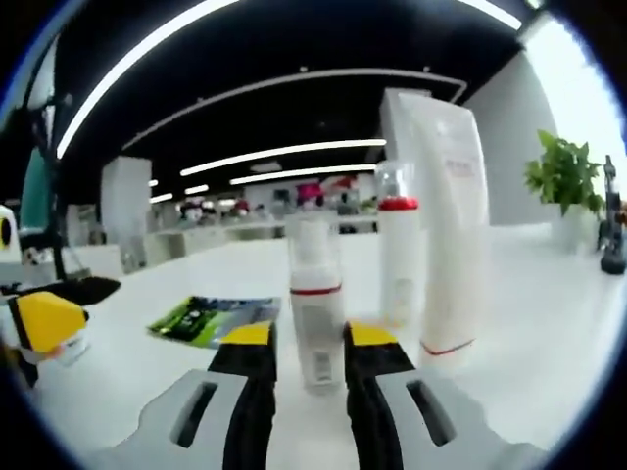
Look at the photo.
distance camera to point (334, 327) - 0.11 metres.
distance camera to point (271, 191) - 4.61 metres.
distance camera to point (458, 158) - 0.08 metres.
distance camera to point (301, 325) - 0.11 metres.
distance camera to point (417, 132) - 0.09 metres.
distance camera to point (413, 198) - 0.18 metres.
